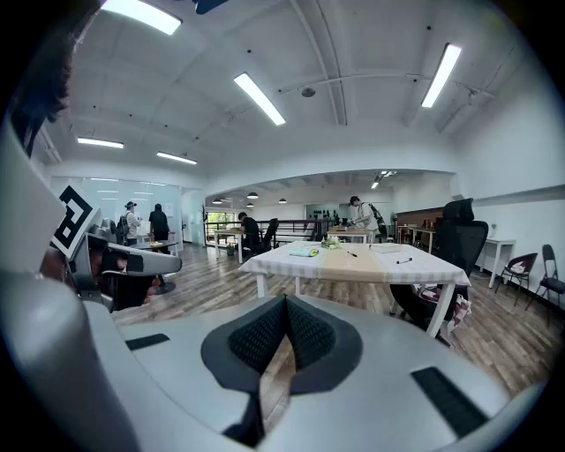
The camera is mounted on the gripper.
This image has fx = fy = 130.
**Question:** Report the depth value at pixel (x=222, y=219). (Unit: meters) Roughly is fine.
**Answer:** 5.4

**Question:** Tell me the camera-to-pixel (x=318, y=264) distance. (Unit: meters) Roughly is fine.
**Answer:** 0.7

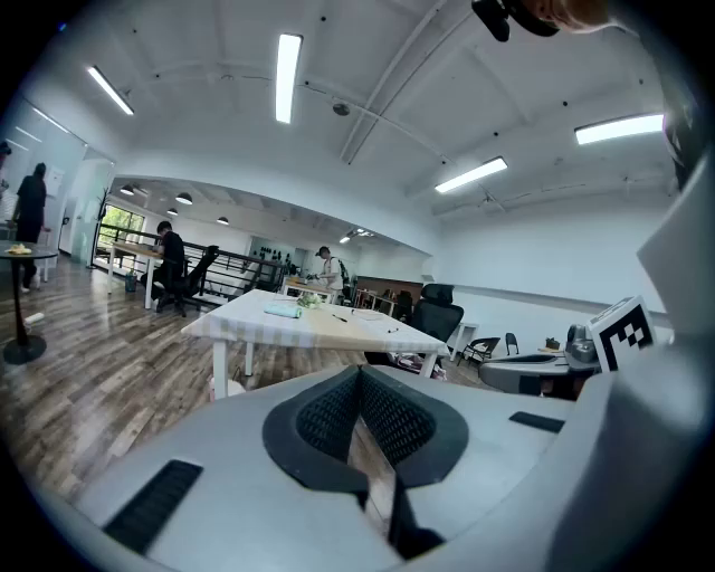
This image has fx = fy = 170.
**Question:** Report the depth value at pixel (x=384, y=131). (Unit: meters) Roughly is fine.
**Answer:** 2.3

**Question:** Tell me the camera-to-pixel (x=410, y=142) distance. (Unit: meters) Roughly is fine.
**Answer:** 2.4

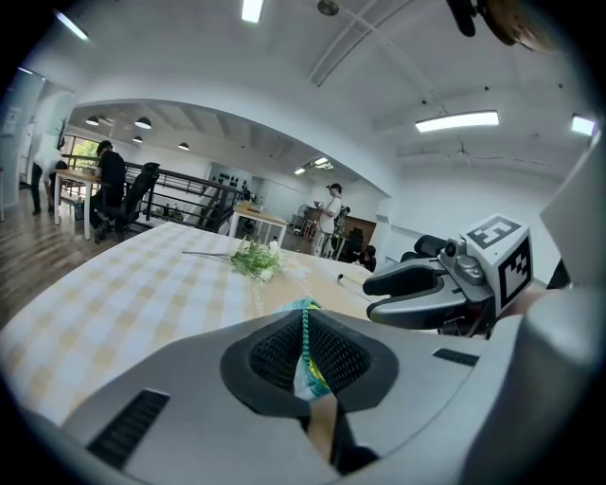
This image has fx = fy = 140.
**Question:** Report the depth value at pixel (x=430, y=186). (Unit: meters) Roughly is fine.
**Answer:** 2.6

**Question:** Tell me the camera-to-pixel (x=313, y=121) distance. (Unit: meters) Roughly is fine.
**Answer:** 2.3

